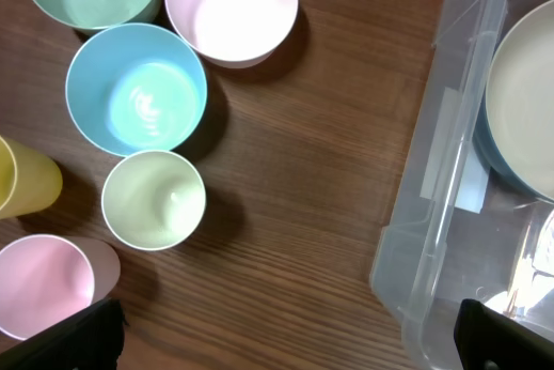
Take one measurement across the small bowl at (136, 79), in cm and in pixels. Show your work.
Actual size ≈ 12.0 cm
Edge pixels: (66, 98), (205, 78)
Size in pixels = √((205 - 66)² + (98 - 78)²) = 140 px
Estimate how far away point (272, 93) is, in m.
0.358
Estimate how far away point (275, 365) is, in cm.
34.4
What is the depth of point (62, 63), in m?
0.341
